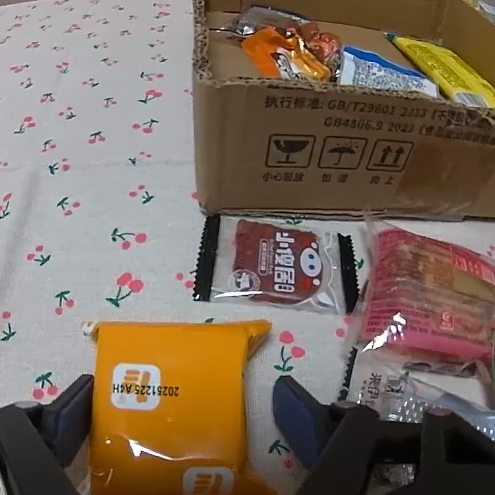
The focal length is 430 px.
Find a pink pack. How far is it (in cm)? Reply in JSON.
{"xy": [431, 293], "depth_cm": 16.3}
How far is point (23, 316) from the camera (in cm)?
18.0
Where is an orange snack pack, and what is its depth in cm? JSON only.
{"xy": [170, 403], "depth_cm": 13.1}
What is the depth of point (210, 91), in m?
0.149
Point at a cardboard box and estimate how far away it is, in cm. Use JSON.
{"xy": [393, 155], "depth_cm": 17.3}
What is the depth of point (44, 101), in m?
0.268
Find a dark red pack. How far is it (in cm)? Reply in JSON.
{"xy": [275, 264], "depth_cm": 18.9}
